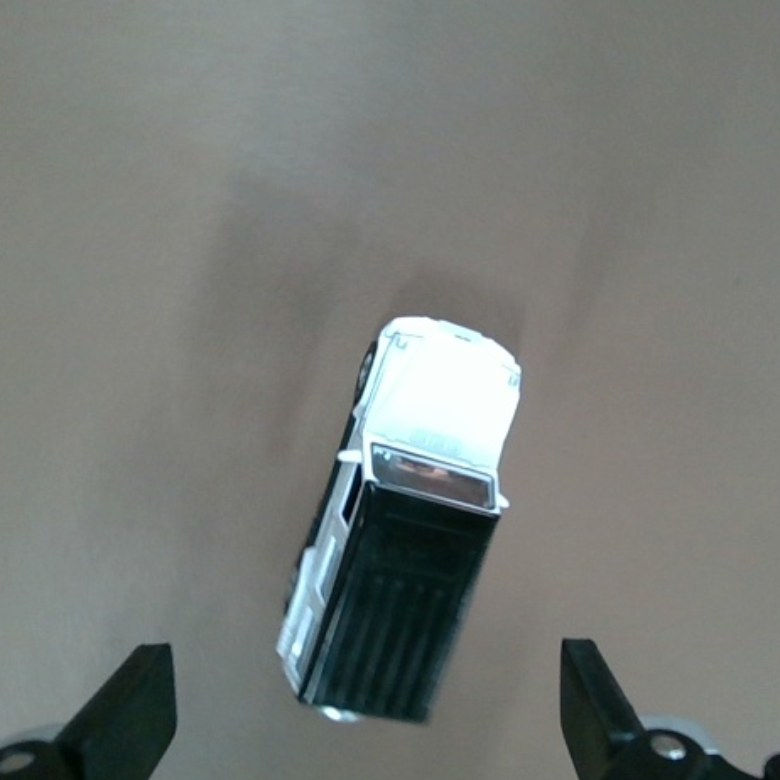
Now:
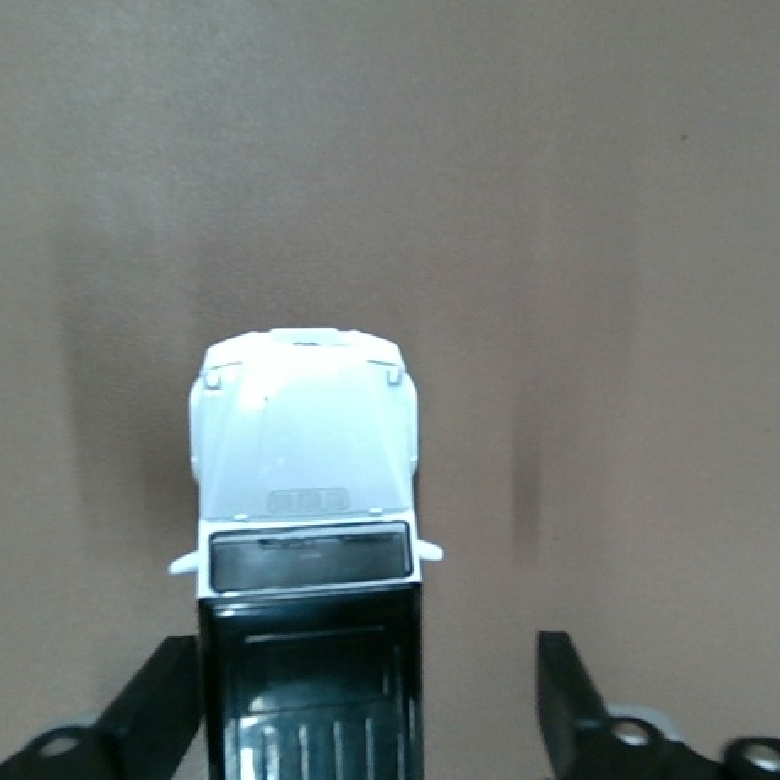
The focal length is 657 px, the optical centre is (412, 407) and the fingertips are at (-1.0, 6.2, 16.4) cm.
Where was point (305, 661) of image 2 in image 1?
[414, 539]
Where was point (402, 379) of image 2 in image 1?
[517, 383]
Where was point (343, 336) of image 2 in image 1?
[486, 342]
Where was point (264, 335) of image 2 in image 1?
[434, 322]
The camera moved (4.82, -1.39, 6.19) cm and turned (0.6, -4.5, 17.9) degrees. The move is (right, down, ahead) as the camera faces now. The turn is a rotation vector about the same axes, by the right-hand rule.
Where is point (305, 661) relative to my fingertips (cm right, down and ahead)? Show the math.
Match in image 1: (414, 539)
Lens distortion: small
Without the rotation = (414, 539) rotated by (-0.6, 4.5, -17.9) degrees = (507, 532)
Disparity in x = 507 − 305 = 202 px
Pixels from centre = 507 − 412 = 95 px
Depth = (focal length × move right − pixels from centre × move ahead) / disparity = (657 × 4.82 − 95 × 6.19) / 202 = (3166.74 − 588.05) / 202 = 2578.69 / 202 = 12.8 cm
Right of the camera = (x − centre x) × depth / focal length = (305 − 412) × 12.8 / 657 = -2.1 cm
Down from the camera = (y − centre y) × depth / focal length = (661 − 407) × 12.8 / 657 = 4.9 cm
From the fingertips = (right, down, depth) − fingertips = (-2.1, 4.9, 12.8) − (-1.0, 6.2, 16.4) = (-1.1, -1.3, -3.6) cm
Would the fingertips close on that exact spot? maybe
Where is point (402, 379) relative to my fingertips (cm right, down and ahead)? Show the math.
Match in image 1: (517, 383)
Lens distortion: small
Without the rotation = (517, 383) rotated by (-0.6, 4.5, -17.9) degrees = (558, 350)
Disparity in x = 558 − 402 = 156 px
Pixels from centre = 558 − 412 = 146 px
Depth = (focal length × move right − pixels from centre × move ahead) / disparity = (657 × 4.82 − 146 × 6.19) / 156 = (3166.74 − 903.74) / 156 = 2263 / 156 = 14.5 cm
Right of the camera = (x − centre x) × depth / focal length = (402 − 412) × 14.5 / 657 = -0.2 cm
Down from the camera = (y − centre y) × depth / focal length = (379 − 407) × 14.5 / 657 = -0.6 cm
From the fingertips = (right, down, depth) − fingertips = (-0.2, -0.6, 14.5) − (-1.0, 6.2, 16.4) = (0.8, -6.8, -1.9) cm
Would the fingertips close on that exact spot? no
